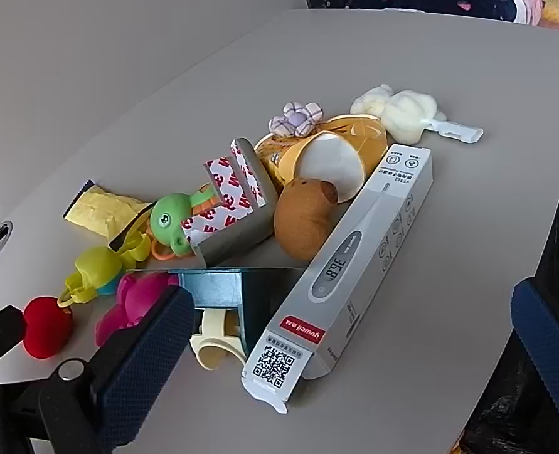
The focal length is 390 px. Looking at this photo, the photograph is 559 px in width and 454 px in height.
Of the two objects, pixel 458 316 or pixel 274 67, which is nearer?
pixel 458 316

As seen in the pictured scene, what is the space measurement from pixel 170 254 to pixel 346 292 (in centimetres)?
13.0

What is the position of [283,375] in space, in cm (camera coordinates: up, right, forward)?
(-6.5, 0.0, 16.0)

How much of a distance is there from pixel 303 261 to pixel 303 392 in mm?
79

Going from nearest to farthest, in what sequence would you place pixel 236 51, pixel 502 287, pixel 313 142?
pixel 502 287
pixel 313 142
pixel 236 51

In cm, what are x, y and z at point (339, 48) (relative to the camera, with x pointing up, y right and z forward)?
(21.2, 6.7, 42.1)

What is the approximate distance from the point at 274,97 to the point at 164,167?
0.429ft

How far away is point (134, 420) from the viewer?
77mm

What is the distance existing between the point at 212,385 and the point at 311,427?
5.7 centimetres

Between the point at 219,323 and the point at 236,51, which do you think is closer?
the point at 219,323

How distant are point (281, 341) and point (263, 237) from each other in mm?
84

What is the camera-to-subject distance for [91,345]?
23.0 cm

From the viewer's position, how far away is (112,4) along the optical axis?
0.403 meters

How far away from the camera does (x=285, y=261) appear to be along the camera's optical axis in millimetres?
230

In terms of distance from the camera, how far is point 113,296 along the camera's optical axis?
25.5 centimetres

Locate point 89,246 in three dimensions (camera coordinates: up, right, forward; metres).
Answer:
(-0.020, -0.164, 0.303)

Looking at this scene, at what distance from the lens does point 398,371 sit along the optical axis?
166mm

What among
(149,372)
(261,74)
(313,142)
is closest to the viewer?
(149,372)

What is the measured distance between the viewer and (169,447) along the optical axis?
0.564 feet

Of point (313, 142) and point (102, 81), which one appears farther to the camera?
point (102, 81)

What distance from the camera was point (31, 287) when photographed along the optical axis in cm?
29.3

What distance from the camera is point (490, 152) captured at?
235mm

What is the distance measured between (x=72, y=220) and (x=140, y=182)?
7.9cm
